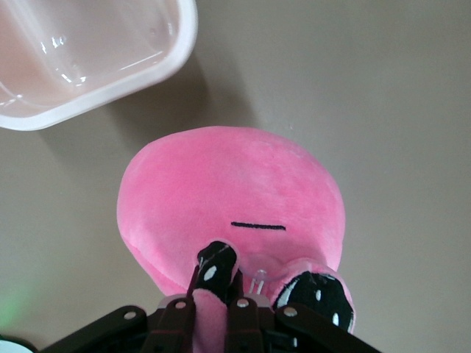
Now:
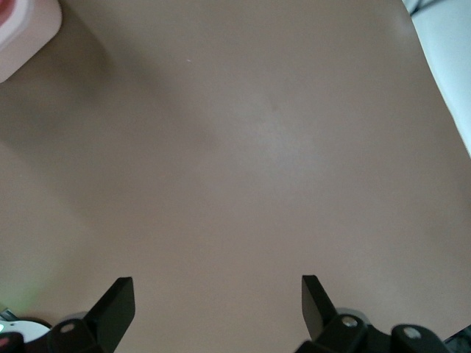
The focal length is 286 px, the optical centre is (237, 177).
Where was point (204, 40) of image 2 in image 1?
[315, 112]
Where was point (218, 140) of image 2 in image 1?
hidden
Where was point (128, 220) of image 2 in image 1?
hidden
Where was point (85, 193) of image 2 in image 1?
hidden
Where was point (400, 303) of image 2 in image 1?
out of view
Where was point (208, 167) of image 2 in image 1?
hidden
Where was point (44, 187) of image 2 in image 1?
[83, 211]
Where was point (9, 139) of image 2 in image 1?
[62, 151]
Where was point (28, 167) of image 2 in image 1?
[73, 186]
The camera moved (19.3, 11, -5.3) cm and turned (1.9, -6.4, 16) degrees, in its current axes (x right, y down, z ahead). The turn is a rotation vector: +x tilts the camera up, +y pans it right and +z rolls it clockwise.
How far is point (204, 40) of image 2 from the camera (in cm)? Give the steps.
Same point in image 1: (315, 112)
Lens distortion: small
With the camera's turn undone = (315, 112) rotated by (-1.9, 6.4, -16) degrees = (329, 96)
Disparity in x = 329 - 204 = 125 px
Pixels from centre = 329 - 237 = 92 px
Depth = (focal length * move right - pixels from centre * move ahead) / disparity = (286 * 19.3 - 92 * (-5.3)) / 125 = (5519.8 - (-487.6)) / 125 = 6007.4 / 125 = 48.1 cm
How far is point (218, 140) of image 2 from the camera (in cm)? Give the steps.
Same point in image 1: hidden, so can't triangulate
Depth by eye ≈ 53.2 cm
